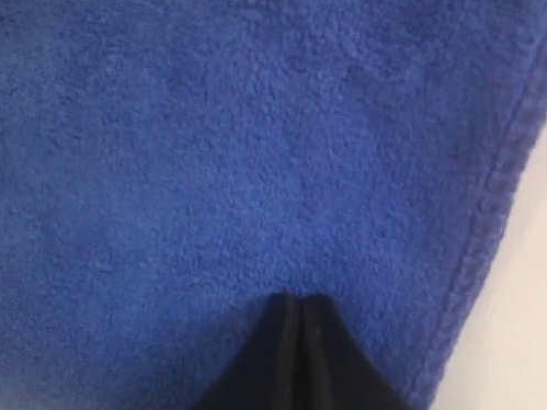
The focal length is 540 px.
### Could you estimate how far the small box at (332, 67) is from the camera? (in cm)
I can't spot any small box.

